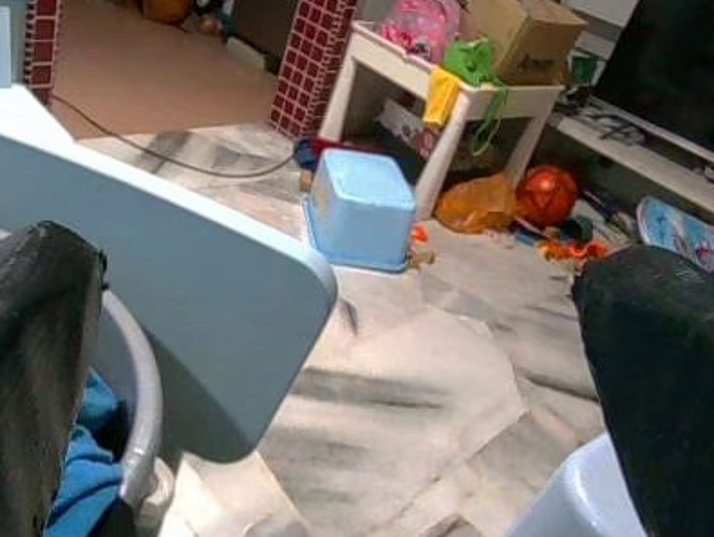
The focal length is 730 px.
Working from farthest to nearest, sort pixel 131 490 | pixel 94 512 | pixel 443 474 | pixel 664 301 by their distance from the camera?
pixel 443 474, pixel 131 490, pixel 94 512, pixel 664 301

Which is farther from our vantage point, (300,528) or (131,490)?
(300,528)

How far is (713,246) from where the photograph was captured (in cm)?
173.6

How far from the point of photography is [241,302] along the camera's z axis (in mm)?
504

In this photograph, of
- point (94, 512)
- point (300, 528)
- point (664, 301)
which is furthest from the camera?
point (300, 528)

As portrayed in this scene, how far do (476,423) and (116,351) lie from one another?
1094mm

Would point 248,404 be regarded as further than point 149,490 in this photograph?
Yes

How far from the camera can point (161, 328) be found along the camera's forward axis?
1.713 feet

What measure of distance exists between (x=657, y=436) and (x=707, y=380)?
1.3 centimetres

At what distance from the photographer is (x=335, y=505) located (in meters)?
1.178

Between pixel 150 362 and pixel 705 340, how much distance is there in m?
0.396

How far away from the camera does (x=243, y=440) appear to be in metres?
0.540

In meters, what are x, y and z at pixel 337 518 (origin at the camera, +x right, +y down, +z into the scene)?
(-0.034, 0.388, 1.159)

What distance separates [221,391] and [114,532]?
0.219 m

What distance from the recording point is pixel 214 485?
1129 mm

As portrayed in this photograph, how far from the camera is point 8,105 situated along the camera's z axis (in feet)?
4.342

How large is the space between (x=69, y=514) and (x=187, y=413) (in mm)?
247

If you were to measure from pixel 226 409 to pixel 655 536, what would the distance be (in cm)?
46.6

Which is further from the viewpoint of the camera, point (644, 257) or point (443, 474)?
point (443, 474)

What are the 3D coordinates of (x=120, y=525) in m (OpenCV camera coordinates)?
(-0.106, 0.114, 0.321)

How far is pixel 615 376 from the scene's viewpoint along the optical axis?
3.74 inches

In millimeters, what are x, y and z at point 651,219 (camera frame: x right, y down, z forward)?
(627, -106, 1640)

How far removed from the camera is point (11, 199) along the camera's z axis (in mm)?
509
